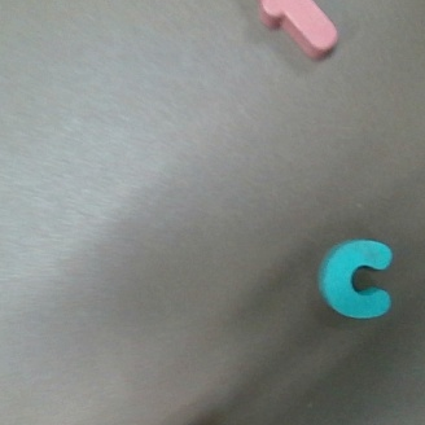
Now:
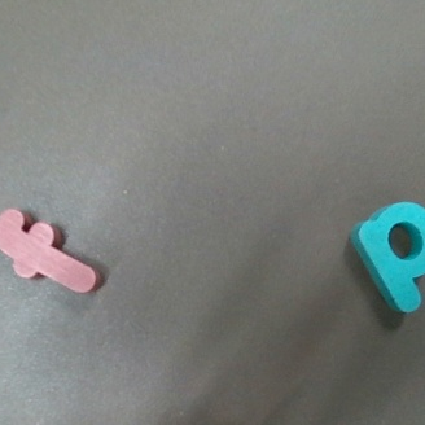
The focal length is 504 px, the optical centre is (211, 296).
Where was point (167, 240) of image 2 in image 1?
[404, 32]
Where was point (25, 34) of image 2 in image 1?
out of view
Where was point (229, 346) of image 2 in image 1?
out of view
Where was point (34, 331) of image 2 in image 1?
[251, 77]
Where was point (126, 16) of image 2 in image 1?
out of view
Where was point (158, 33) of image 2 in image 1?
out of view
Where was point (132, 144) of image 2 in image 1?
out of view
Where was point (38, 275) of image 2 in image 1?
[273, 23]
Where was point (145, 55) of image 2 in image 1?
out of view
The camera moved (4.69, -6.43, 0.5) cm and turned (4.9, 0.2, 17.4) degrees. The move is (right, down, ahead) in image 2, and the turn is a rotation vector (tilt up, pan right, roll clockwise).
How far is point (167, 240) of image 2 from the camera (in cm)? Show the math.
Same point in image 1: (404, 32)
Lens distortion: small
Corrected for the turn = (404, 32) rotated by (-4.9, -0.2, -17.4) degrees = (316, 42)
Disparity in y = 42 - 240 = -198 px
Pixels from centre = 42 - 296 = -254 px
Depth = (focal length · move down - pixels from centre · move ahead) / disparity = (504 · (-6.43) - (-254) · 0.5) / (-198) = (-3240.72 - (-127)) / (-198) = -3113.72 / (-198) = 15.7 cm
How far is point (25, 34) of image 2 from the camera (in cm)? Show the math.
Same point in image 1: out of view, so can't triangulate
Depth ≈ 15.0 cm
